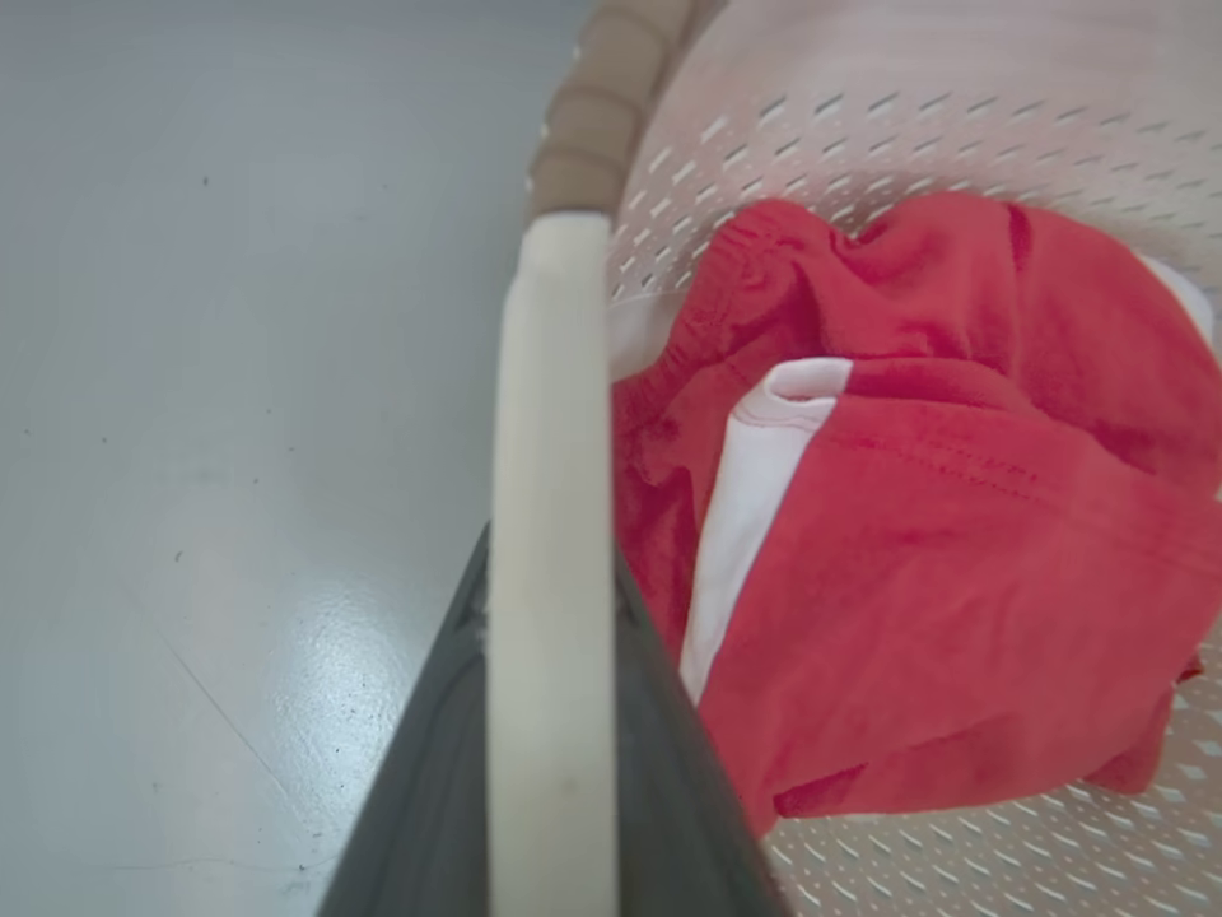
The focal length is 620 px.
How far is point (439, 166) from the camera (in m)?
0.220
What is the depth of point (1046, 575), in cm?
13.5
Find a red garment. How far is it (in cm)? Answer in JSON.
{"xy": [1003, 555], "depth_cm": 13.3}
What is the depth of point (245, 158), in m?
0.213
